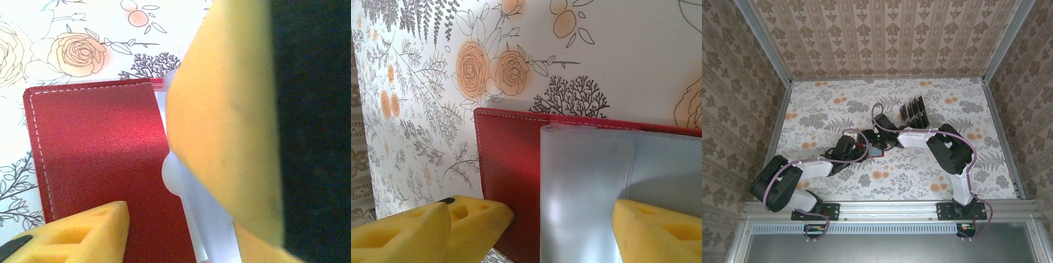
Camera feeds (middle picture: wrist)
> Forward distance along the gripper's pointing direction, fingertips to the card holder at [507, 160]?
I'd say 4.8 centimetres.
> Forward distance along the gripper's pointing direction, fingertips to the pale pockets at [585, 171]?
I'd say 1.1 centimetres.
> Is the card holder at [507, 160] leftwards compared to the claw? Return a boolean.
true
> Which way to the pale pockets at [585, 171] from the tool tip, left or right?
My answer: right.
